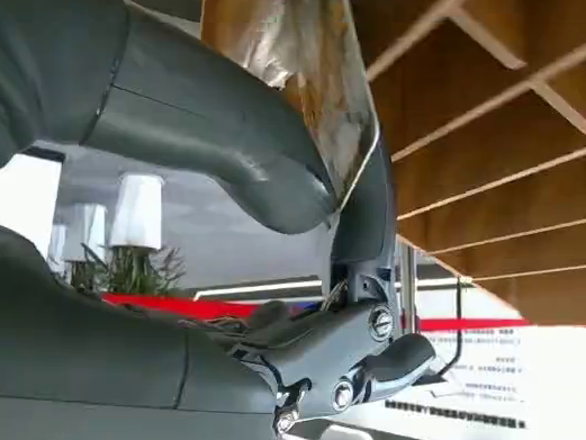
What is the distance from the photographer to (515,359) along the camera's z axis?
501.9cm

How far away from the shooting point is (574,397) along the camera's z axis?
458.2 centimetres

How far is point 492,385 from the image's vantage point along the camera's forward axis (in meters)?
5.161

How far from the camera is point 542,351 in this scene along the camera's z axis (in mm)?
4841

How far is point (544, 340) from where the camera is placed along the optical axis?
4.849 meters

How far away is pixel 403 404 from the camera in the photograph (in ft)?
19.648

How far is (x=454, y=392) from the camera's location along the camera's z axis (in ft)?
17.982
